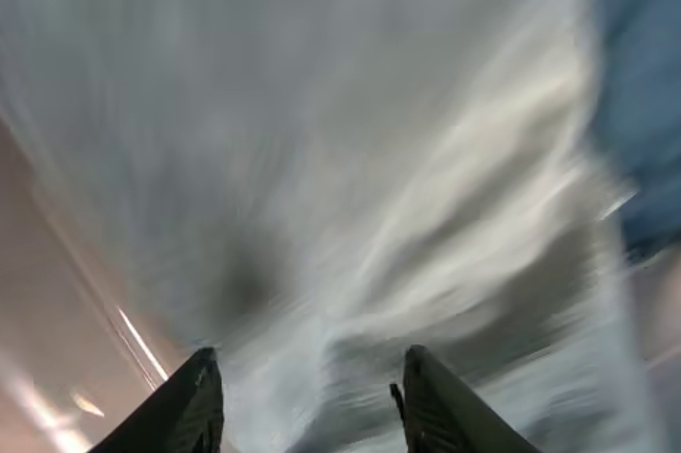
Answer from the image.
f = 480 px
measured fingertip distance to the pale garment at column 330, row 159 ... 15.3cm
